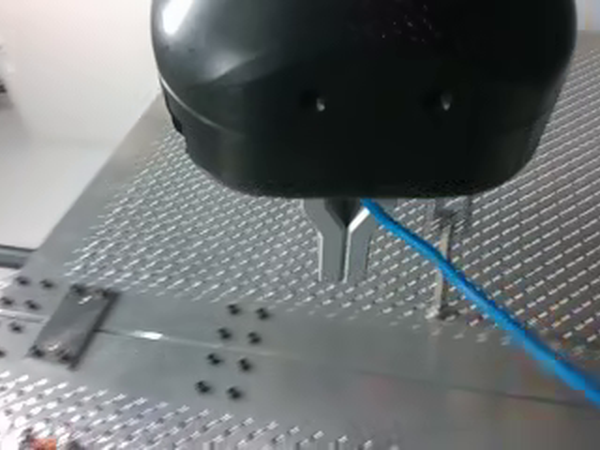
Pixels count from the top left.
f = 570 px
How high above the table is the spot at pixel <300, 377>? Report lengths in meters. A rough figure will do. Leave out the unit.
0.00
